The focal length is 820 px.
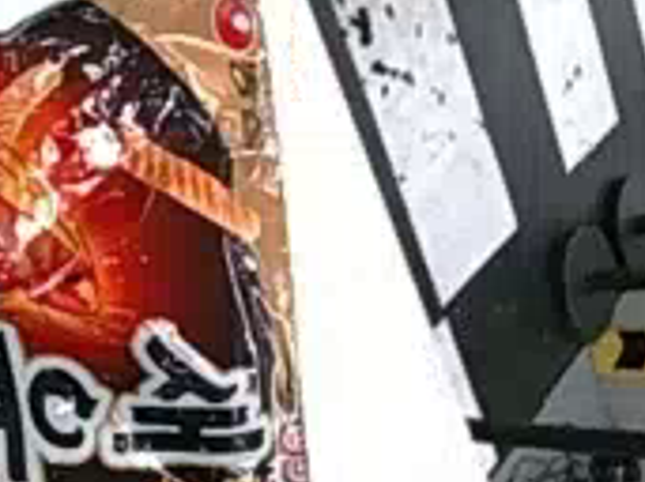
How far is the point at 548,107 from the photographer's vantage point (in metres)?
2.31

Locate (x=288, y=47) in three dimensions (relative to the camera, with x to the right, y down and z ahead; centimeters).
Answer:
(-1.9, -10.3, 44.8)

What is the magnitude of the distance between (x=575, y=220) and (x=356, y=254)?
2.04 m

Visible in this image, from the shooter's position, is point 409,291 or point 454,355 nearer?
point 409,291

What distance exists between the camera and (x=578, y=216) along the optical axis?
2409mm

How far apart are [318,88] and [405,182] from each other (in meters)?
1.34

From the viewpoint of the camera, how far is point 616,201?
8.413 ft

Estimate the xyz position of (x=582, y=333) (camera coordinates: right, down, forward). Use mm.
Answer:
(714, 260, 2322)

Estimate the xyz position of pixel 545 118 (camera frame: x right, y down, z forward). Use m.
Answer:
(0.590, -0.324, 2.289)

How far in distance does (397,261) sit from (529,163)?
1792 millimetres

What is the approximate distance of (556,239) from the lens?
2.30m

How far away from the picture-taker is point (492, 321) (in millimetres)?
2022

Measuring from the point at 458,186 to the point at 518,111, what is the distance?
1.192 feet

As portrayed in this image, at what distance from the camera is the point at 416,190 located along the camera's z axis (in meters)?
1.83

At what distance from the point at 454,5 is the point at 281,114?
165.1 centimetres

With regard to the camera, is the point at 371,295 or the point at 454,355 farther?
the point at 454,355

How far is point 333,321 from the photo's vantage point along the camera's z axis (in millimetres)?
458

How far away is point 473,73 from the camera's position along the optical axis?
6.672 ft

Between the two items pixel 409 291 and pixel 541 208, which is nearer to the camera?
pixel 409 291

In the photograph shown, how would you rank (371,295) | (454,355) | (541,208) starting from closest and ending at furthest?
(371,295)
(454,355)
(541,208)

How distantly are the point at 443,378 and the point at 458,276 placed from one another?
4.616ft

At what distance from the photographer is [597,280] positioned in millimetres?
2297

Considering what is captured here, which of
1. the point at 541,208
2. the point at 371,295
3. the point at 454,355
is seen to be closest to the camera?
the point at 371,295
